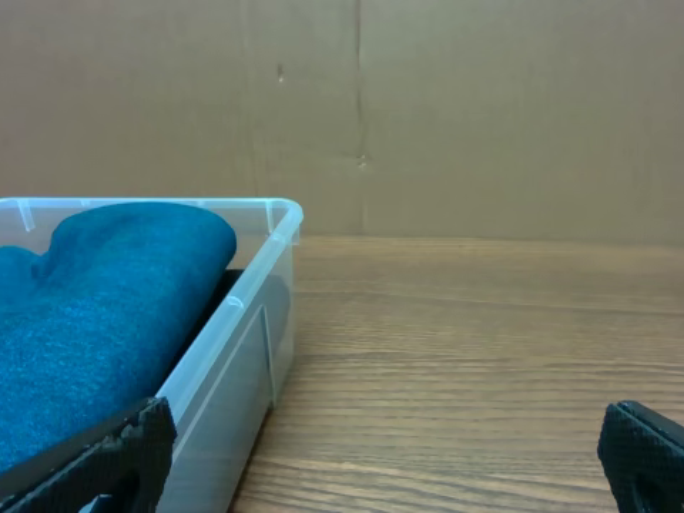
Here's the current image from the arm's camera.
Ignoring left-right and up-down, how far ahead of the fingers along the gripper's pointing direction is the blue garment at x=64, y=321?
Still 10.9 centimetres.
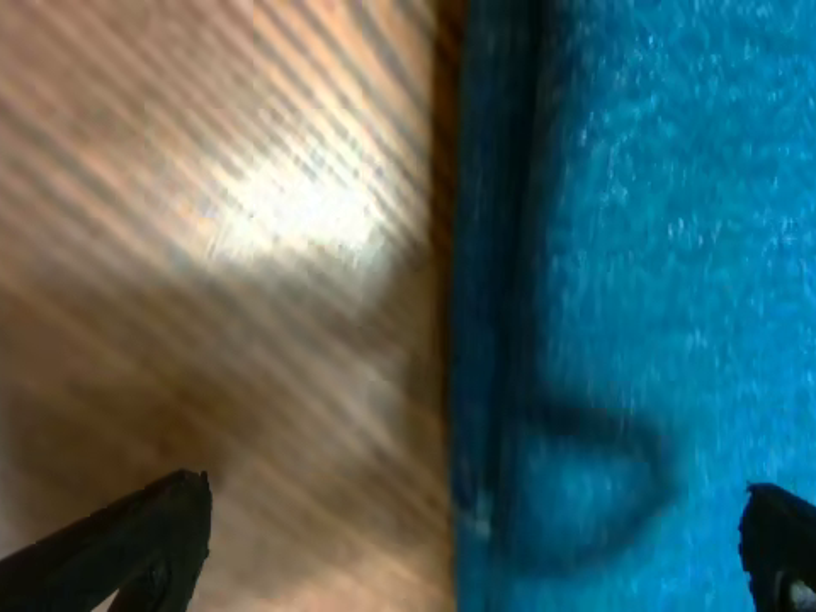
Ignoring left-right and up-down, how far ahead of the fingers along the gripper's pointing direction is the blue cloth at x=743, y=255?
Still 2.1 centimetres.
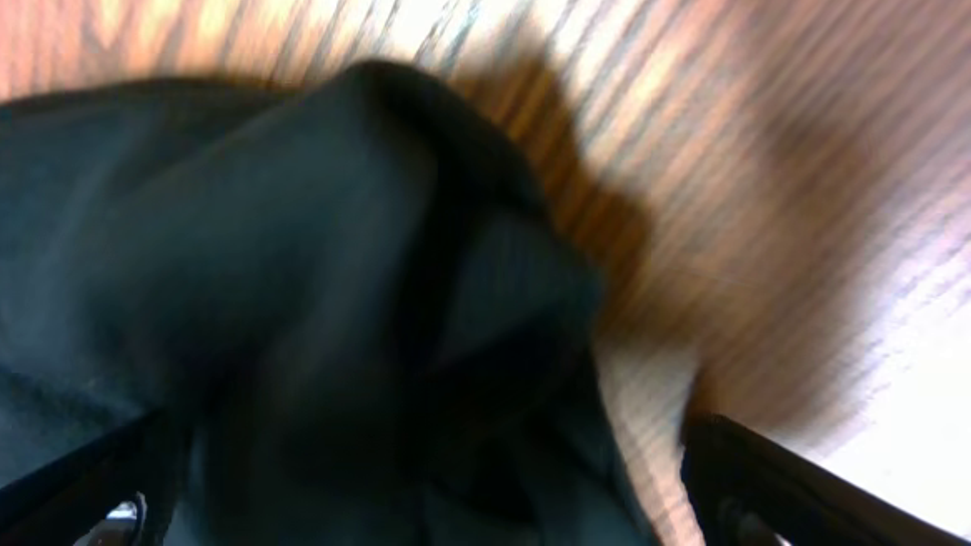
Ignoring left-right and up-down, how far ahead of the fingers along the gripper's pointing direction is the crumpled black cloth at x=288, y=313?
Still 1.6 centimetres.
